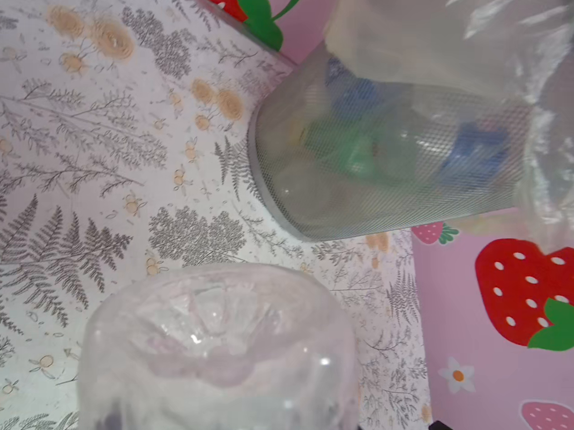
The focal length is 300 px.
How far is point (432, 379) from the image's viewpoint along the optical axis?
25.80 inches

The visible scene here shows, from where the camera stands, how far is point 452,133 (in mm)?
251

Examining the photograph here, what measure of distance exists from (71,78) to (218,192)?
0.172 metres

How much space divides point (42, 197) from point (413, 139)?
0.988 ft

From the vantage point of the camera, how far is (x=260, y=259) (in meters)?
0.365

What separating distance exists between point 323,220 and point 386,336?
0.857 feet

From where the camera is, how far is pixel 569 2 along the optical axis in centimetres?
19.2

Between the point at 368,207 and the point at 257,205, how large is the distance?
0.423 ft

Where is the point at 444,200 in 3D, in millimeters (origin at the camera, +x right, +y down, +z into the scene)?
(131, -10, 295)

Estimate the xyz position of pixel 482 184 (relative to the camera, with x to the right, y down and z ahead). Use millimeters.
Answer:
(145, -20, 267)

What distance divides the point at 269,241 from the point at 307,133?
12.8 cm

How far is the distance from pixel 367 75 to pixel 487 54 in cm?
7.3

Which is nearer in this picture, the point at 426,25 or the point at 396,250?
the point at 426,25

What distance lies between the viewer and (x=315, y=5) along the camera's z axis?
46.4cm

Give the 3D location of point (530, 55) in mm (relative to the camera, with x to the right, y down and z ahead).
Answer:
(128, -79, 201)

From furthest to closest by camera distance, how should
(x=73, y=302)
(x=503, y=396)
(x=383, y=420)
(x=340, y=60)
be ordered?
(x=503, y=396), (x=383, y=420), (x=340, y=60), (x=73, y=302)

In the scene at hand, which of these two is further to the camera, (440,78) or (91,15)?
(91,15)

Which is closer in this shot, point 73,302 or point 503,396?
point 73,302

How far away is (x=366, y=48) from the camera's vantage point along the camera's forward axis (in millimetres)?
253

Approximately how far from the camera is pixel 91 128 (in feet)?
0.851

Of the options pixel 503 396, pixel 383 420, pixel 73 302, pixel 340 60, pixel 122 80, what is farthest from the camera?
pixel 503 396

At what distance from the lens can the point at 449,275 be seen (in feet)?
2.180

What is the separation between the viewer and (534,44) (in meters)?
0.199
